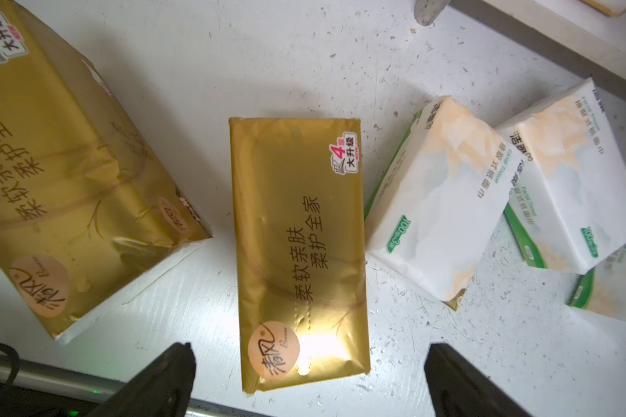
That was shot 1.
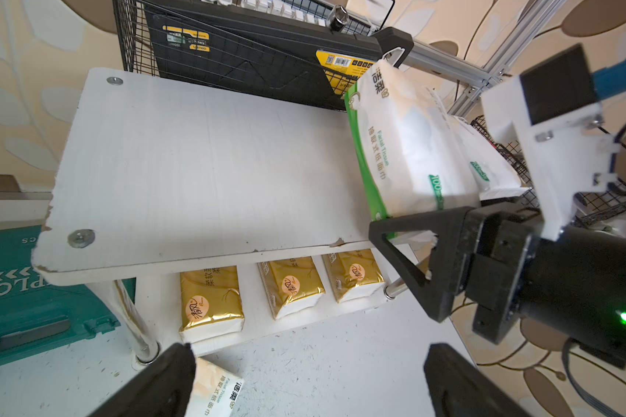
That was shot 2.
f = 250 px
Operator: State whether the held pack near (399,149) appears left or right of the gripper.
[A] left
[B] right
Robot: B
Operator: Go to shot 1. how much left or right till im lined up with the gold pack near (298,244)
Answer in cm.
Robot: 0.7 centimeters to the left
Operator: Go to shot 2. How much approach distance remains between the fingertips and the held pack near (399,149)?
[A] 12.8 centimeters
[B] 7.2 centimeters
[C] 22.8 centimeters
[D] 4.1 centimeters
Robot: A
